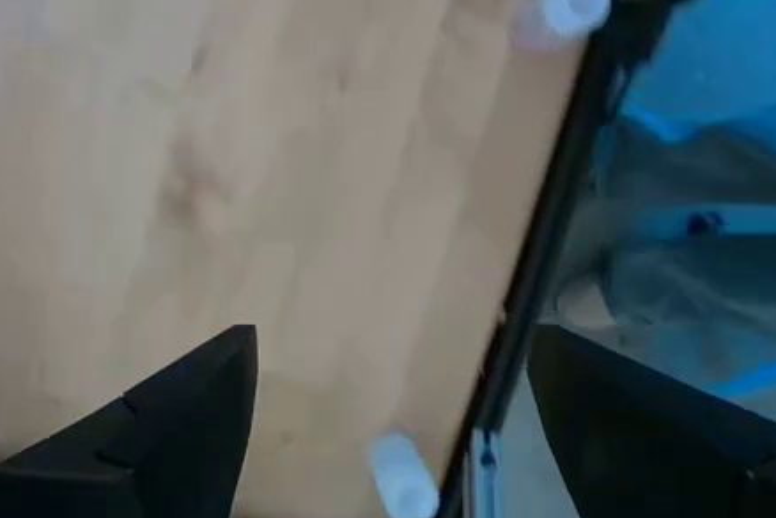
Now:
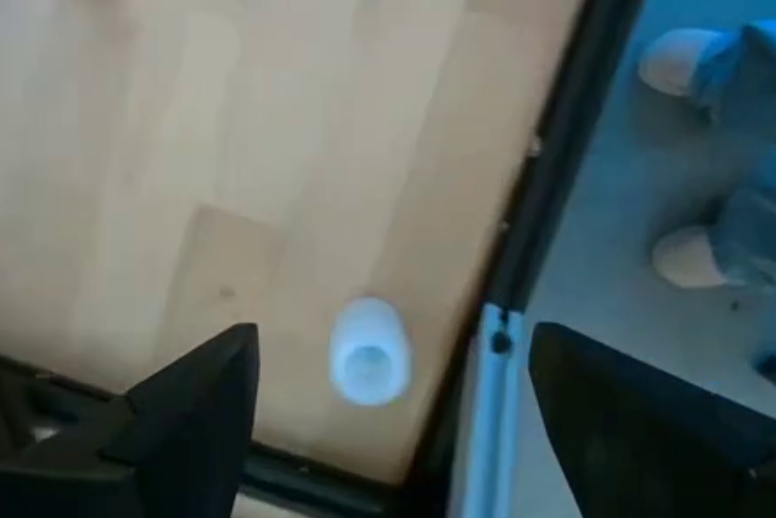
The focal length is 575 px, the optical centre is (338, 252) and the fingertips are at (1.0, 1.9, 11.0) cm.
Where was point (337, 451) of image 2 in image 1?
out of view
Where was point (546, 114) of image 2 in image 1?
[510, 293]
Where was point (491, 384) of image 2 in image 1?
[484, 493]
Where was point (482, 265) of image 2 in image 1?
[469, 404]
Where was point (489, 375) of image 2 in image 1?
[482, 486]
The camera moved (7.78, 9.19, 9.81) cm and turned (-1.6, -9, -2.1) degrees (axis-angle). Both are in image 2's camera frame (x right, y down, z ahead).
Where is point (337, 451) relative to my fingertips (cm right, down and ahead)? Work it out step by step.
Match in image 1: out of view, so can't triangulate
Depth by eye ≈ 30.2 cm
Right of the camera = (x − centre x) × depth / focal length = (337 − 338) × 30.2 / 575 = -0.1 cm
Down from the camera = (y − centre y) × depth / focal length = (451 − 252) × 30.2 / 575 = 10.5 cm
Offset = (right, down, depth) − fingertips = (-0.1, 10.5, 30.2) − (1.0, 1.9, 11.0) = (-1.1, 8.6, 19.2) cm
Would the fingertips close on that exact spot? no
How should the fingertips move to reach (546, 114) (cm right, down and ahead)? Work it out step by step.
Match in image 1: (510, 293)
Lens distortion: small
Corrected for the turn = (510, 293) rotated by (1.6, 9, 2.1) degrees = (612, 287)
Parallax in y = 287 − 114 = 173 px
Pixels from centre = 287 − 252 = 35 px
Depth = (focal length × move down − pixels from centre × move ahead) / parallax = (575 × 9.19 − 35 × 9.81) / 173 = (5284.25 − 343.35) / 173 = 4940.9 / 173 = 28.6 cm
Right of the camera = (x − centre x) × depth / focal length = (546 − 338) × 28.6 / 575 = 10.3 cm
Down from the camera = (y − centre y) × depth / focal length = (114 − 252) × 28.6 / 575 = -6.9 cm
Offset = (right, down, depth) − fingertips = (10.3, -6.9, 28.6) − (1.0, 1.9, 11.0) = (9.3, -8.8, 17.6) cm
Would the fingertips close on that exact spot? no
